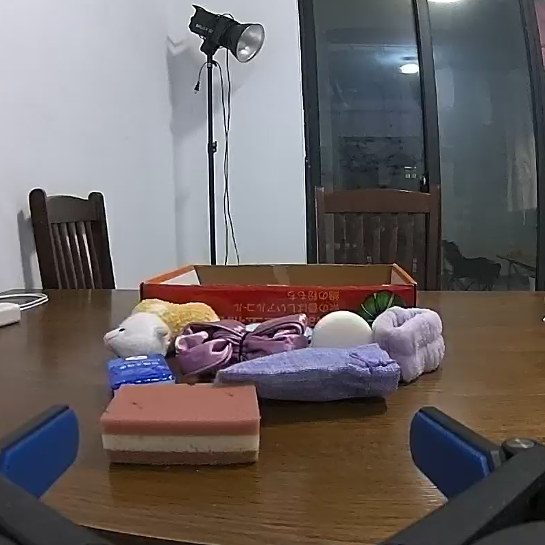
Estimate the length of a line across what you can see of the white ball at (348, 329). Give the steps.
True size: about 5.4 cm
Edges: (312, 329), (371, 329)
Size in pixels = 371 - 312 = 59 px
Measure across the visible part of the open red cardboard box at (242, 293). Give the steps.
True size: about 32.9 cm
Edges: (140, 295), (416, 291)
Size in pixels = sqrt((416 - 140)^2 + (295 - 291)^2) = 276 px
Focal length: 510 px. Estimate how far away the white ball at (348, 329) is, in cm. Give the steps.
Depth = focal length * true size / size in pixels = 510 * 5.4 / 59 = 46.7 cm
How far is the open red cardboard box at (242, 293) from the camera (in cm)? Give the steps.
Depth = focal length * true size / size in pixels = 510 * 32.9 / 276 = 60.8 cm
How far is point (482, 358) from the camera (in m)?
0.505
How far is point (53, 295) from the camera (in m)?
1.017
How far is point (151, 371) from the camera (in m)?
0.419
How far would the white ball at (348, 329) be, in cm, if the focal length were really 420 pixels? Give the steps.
Depth = focal length * true size / size in pixels = 420 * 5.4 / 59 = 38.4 cm
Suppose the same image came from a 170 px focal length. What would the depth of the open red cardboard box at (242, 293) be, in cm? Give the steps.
Depth = focal length * true size / size in pixels = 170 * 32.9 / 276 = 20.3 cm
